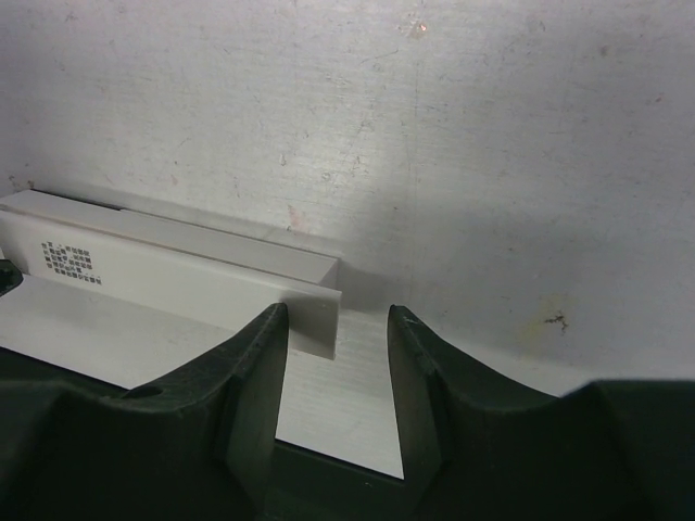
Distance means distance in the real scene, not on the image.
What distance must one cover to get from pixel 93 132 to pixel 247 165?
72mm

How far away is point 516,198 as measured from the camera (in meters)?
0.135

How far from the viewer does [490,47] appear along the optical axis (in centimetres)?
12.0

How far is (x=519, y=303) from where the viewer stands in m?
0.149

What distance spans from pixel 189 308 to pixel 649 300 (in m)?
0.159

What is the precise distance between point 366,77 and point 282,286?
0.073m

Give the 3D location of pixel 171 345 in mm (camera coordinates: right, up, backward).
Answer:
(-89, -44, -218)

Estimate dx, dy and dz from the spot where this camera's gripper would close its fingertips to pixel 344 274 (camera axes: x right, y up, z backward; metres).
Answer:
(0.003, 0.013, -0.017)

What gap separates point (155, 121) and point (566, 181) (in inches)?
5.83

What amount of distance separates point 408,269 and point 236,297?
2.49 inches

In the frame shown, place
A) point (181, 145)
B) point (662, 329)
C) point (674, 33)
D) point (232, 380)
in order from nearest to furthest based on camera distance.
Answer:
point (232, 380) < point (674, 33) < point (662, 329) < point (181, 145)

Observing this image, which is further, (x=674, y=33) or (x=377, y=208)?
(x=377, y=208)

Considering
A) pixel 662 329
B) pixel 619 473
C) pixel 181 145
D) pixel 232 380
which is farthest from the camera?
pixel 181 145

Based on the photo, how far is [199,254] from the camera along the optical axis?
15.7 centimetres

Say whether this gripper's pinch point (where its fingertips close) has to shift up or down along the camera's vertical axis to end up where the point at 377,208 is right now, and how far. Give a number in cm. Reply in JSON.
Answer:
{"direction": "up", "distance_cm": 3.6}

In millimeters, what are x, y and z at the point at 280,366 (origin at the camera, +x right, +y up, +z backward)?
(-19, -31, -124)

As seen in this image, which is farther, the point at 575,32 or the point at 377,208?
the point at 377,208

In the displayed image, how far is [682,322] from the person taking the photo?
13.5 cm

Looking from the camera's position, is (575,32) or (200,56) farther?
(200,56)

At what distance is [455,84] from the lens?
0.127m

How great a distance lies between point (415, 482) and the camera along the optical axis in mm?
91

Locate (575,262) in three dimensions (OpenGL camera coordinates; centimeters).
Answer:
(7.4, -0.1, -13.7)

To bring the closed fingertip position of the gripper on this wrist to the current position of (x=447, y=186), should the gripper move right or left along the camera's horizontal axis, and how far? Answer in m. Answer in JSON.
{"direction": "right", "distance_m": 0.037}

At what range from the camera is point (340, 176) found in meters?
0.150

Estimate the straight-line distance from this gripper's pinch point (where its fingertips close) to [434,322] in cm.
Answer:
4.0

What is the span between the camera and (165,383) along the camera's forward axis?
0.077 m

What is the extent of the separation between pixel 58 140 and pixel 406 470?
192mm
